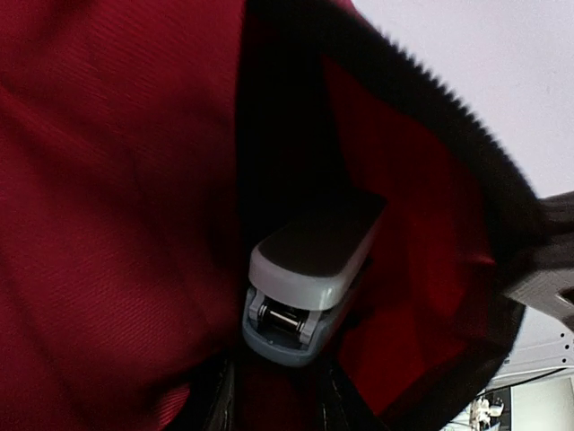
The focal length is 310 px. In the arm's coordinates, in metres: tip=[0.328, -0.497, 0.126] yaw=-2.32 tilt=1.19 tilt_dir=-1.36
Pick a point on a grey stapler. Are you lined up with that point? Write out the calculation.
Grey stapler: pixel (305, 283)
Spot straight below the gripper: (280, 364)
Offset right in the image ≈ -0.019 m, after correcting for the viewing angle (in raw pixels, the point is right of the landing spot)
Offset up in the image ≈ 0.023 m
Image right, in the arm's axes = (cos(yaw), sin(yaw)) = (cos(-2.32), sin(-2.32)) = (-0.681, -0.732)
Image up, in the arm's axes = (-sin(yaw), cos(yaw)) = (0.732, -0.681)
Move = offset right × image right + offset up × image up = -0.019 × (-0.681, -0.732) + 0.023 × (0.732, -0.681) = (0.030, -0.002) m
New position = tip + move = (0.328, -0.497) + (0.030, -0.002) = (0.358, -0.499) m
Distance to move = √(0.030² + (-0.002)²) = 0.030 m
Lined up (within 0.02 m)? 0.030 ≥ 0.02, so no
